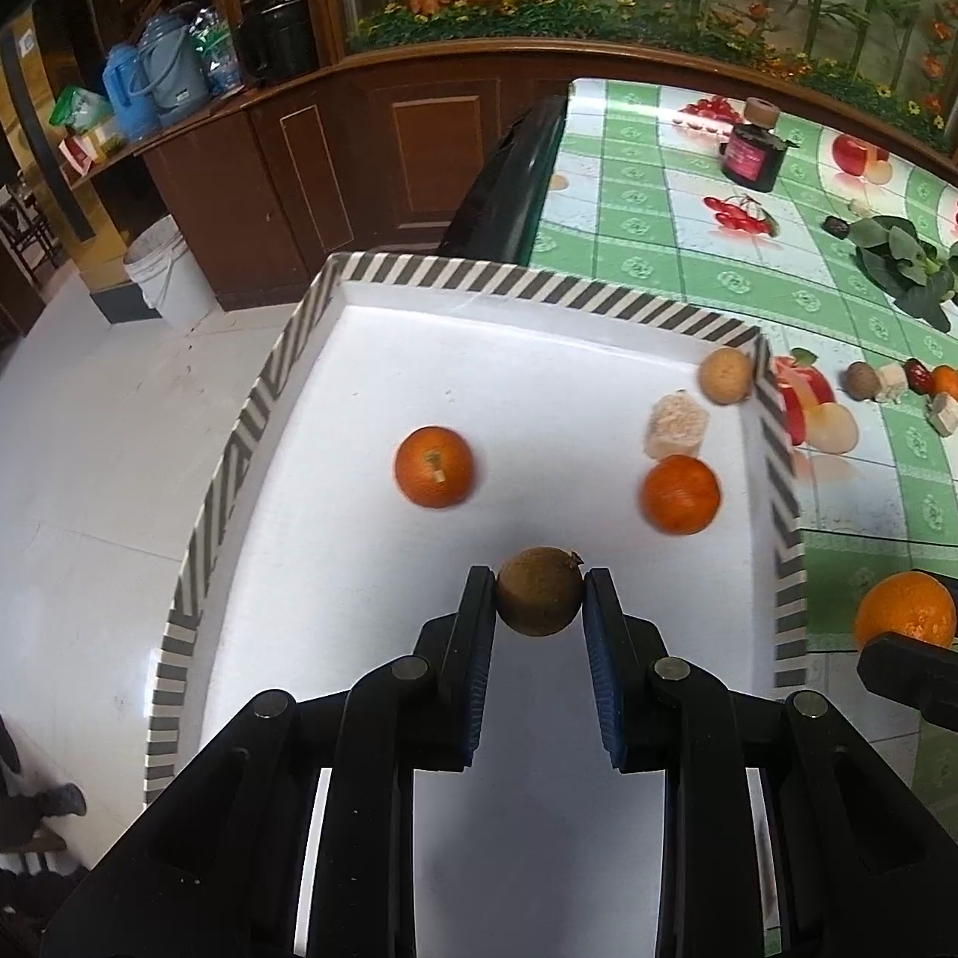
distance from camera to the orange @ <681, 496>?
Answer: The distance between the lens and the orange @ <681, 496> is 17.3cm.
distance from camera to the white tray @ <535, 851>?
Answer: The distance between the lens and the white tray @ <535, 851> is 12.8cm.
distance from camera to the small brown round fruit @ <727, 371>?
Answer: The distance between the lens and the small brown round fruit @ <727, 371> is 20.8cm.
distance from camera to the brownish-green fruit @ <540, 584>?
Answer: The distance between the lens and the brownish-green fruit @ <540, 584> is 11.1cm.
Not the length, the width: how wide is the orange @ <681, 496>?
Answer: The width across the orange @ <681, 496> works out to 3.2cm.
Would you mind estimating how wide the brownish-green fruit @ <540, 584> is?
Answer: In reality, the brownish-green fruit @ <540, 584> is 2.2cm wide.
